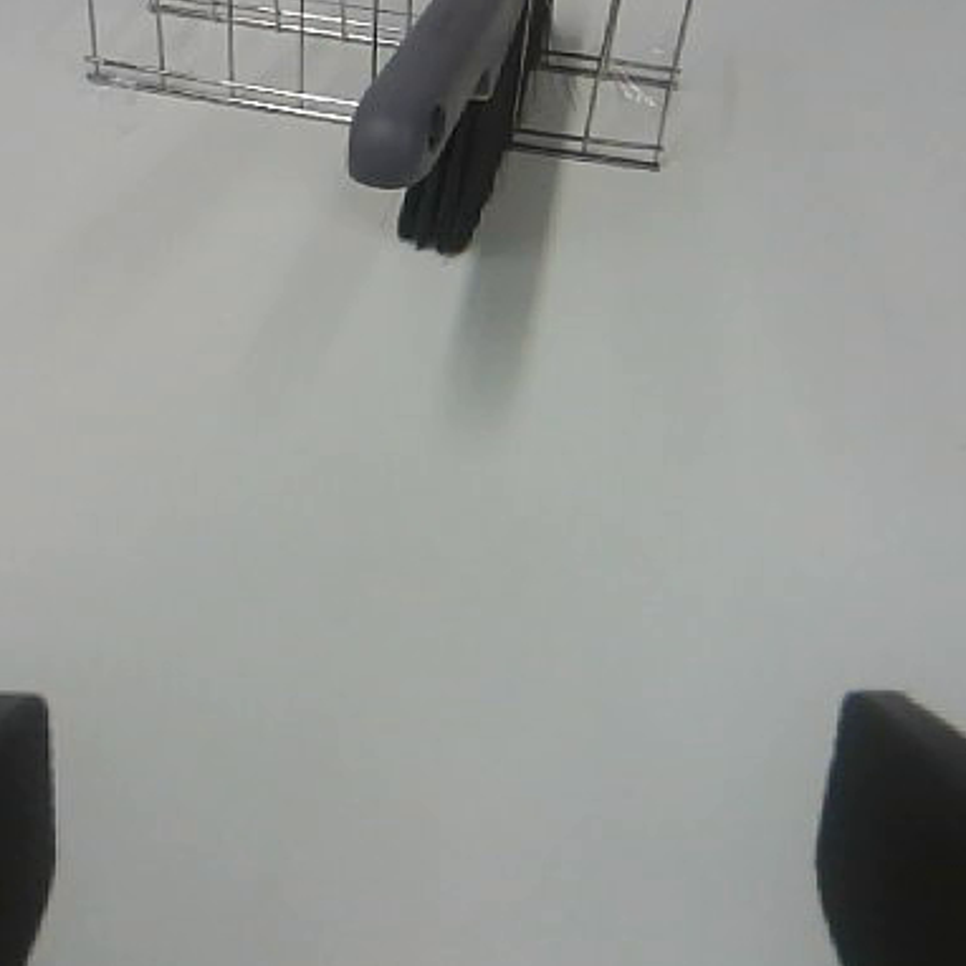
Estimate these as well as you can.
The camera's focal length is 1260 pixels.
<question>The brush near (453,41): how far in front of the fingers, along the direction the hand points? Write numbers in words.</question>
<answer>Thirty-eight centimetres</answer>
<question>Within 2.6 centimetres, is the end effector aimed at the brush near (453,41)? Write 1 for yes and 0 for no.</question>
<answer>0</answer>
